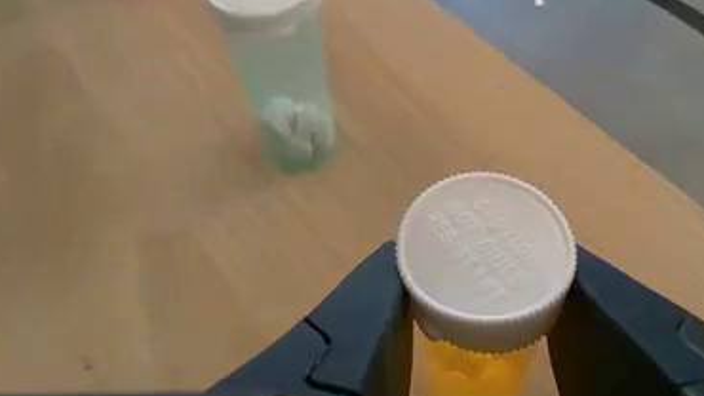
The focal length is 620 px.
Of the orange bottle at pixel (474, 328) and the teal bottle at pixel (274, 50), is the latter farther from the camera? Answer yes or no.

Yes.

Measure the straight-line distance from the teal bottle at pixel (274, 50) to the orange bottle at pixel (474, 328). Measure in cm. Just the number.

8.6

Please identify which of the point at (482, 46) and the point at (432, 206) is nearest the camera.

point at (432, 206)

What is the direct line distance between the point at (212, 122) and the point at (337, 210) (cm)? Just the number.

5.2

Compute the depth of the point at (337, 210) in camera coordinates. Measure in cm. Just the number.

17.9

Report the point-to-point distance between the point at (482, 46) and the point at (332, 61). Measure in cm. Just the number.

5.3

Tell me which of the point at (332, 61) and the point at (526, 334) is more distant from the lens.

point at (332, 61)

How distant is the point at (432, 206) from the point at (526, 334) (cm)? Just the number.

2.3

